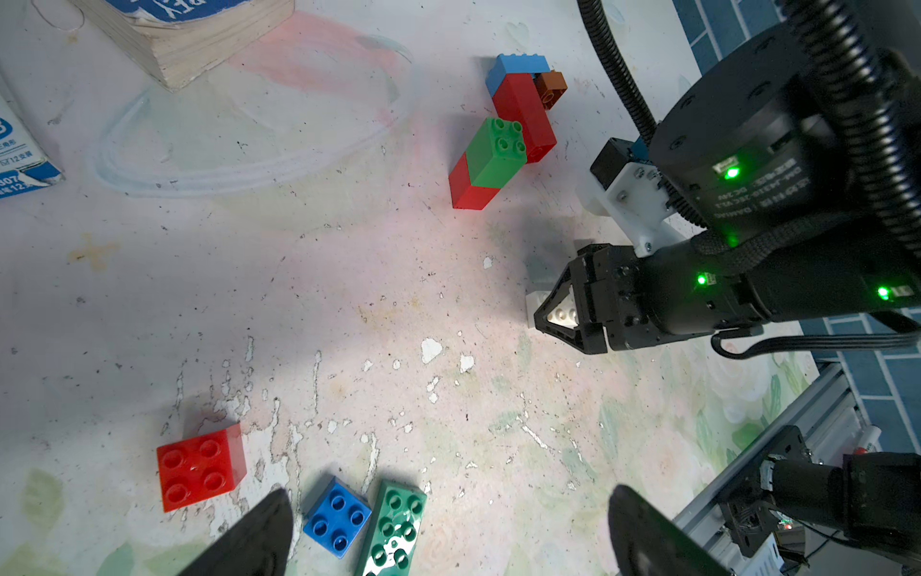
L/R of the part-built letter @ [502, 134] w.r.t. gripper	Right
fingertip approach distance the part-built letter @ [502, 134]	219 millimetres
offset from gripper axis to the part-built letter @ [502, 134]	41 millimetres to the right; 88 millimetres up
